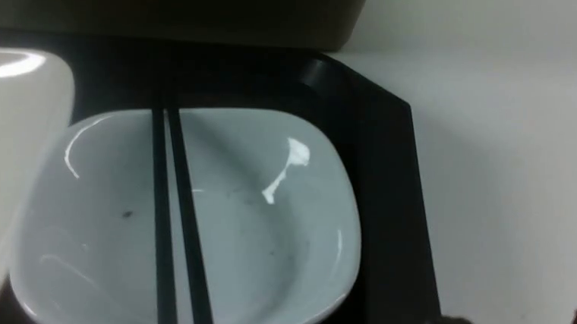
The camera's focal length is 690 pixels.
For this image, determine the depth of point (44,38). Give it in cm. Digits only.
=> 37.7
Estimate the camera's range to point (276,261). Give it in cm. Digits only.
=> 25.8
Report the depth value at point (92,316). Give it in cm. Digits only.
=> 22.6
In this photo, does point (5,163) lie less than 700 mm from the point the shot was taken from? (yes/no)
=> yes
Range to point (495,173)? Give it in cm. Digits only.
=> 32.8
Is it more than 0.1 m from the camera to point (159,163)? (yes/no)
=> yes
